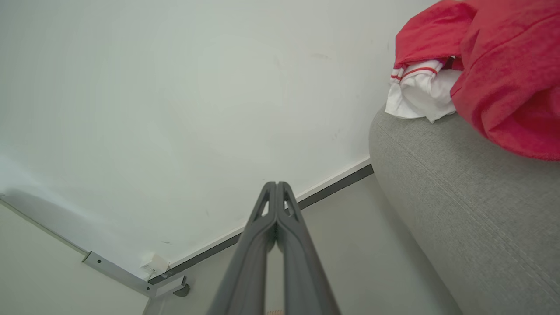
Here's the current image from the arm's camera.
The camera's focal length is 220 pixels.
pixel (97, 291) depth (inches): 29
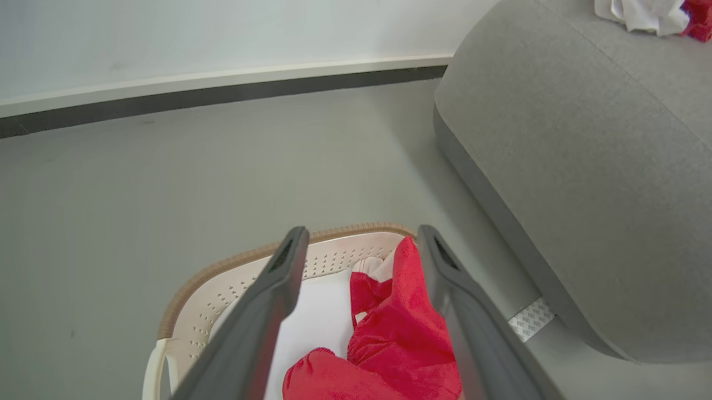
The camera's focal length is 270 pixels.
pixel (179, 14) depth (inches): 16
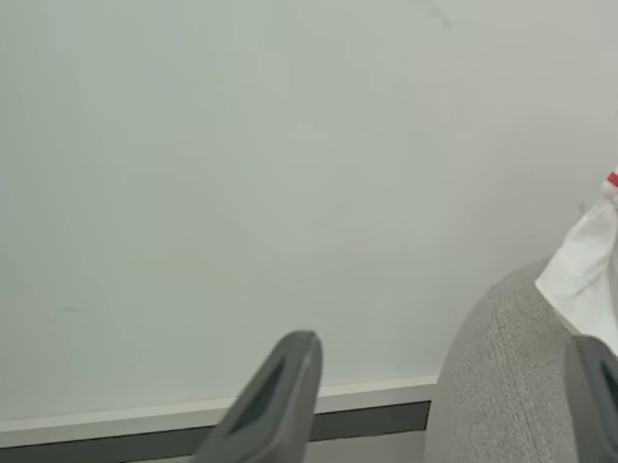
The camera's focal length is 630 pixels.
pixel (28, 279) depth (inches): 25
